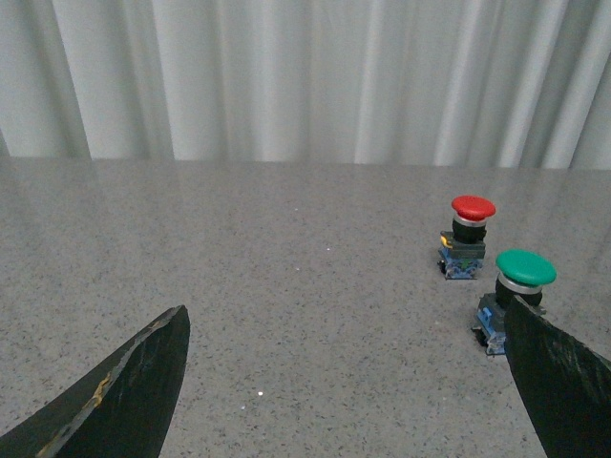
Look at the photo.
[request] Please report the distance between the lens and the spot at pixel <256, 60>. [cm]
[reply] 59.9 cm.
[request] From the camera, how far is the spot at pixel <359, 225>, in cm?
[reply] 46.6 cm.
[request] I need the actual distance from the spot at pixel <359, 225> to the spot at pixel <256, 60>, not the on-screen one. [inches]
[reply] 12.9 in.
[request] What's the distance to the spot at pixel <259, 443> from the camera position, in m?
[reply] 0.226 m.
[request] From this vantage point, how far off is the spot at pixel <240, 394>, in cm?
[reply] 25.6 cm.
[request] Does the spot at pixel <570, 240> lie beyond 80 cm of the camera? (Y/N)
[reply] N.
